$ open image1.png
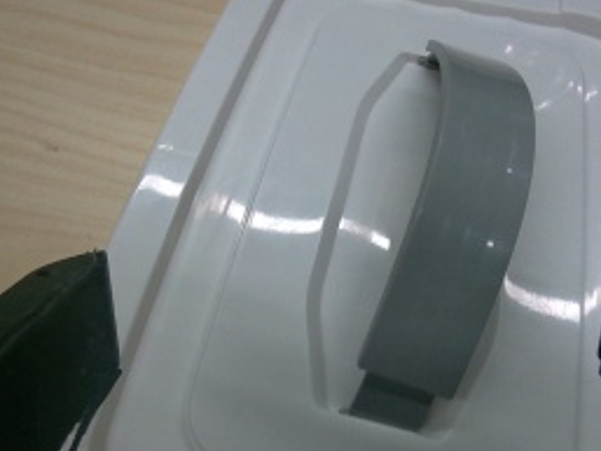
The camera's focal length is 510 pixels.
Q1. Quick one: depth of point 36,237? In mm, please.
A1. I'd estimate 162 millimetres.

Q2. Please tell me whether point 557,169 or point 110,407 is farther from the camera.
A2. Point 557,169 is farther.

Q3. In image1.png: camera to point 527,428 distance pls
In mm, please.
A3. That's 125 millimetres.

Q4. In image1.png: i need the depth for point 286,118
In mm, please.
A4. Around 181 millimetres.

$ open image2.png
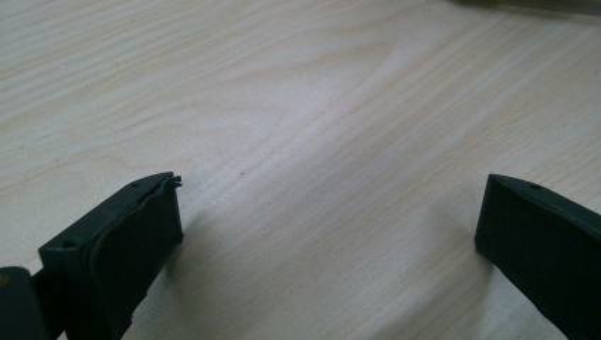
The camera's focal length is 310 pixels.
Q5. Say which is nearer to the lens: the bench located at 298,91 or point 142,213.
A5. Going with point 142,213.

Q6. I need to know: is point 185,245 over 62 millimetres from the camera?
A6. Yes.

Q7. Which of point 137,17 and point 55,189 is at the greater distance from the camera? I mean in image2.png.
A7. That would be point 137,17.

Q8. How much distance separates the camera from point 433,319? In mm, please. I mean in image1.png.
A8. That's 115 millimetres.

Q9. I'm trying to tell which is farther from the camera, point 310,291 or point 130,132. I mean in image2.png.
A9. I think point 130,132.

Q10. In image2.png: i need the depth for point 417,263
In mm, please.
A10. It's 94 millimetres away.

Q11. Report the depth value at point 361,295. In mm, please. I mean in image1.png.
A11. Maybe 149 millimetres.

